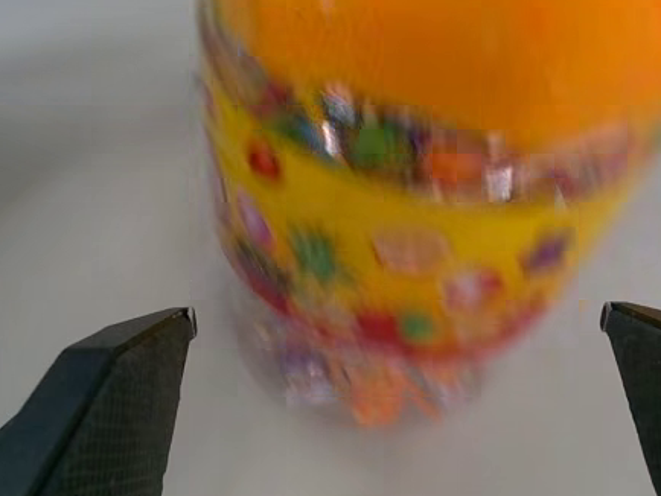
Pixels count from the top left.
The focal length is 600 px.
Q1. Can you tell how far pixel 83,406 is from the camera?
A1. 6.7 centimeters

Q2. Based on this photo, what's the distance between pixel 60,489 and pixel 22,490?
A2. 0.4 centimeters

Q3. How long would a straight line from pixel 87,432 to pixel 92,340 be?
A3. 1.8 centimeters

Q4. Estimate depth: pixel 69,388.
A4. 7.0 centimeters

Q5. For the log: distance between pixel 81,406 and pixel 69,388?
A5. 0.4 centimeters

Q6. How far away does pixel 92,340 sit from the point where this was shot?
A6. 8.1 centimeters

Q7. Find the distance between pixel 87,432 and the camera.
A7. 6.6 centimeters

